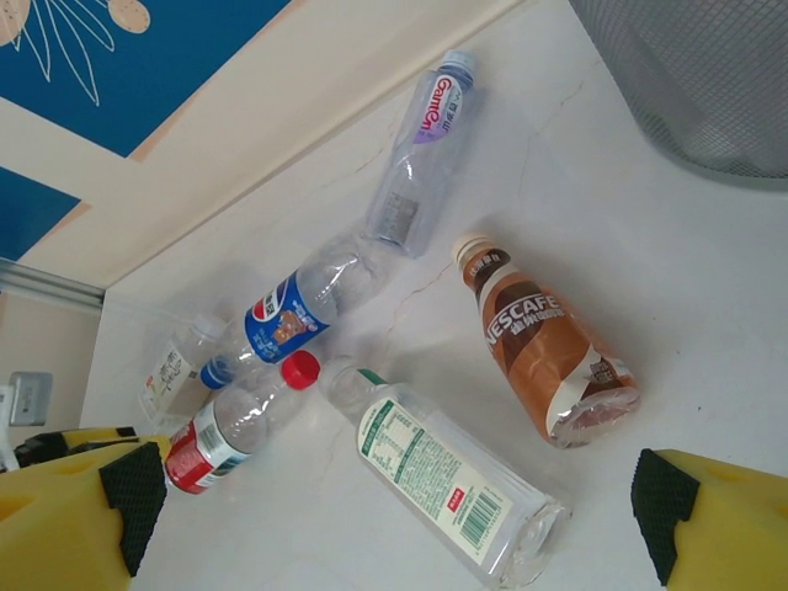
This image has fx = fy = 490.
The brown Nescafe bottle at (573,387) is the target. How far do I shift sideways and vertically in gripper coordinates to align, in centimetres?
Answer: Right 9.0 centimetres, down 8.0 centimetres
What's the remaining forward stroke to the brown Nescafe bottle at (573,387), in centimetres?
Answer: 13.0 centimetres
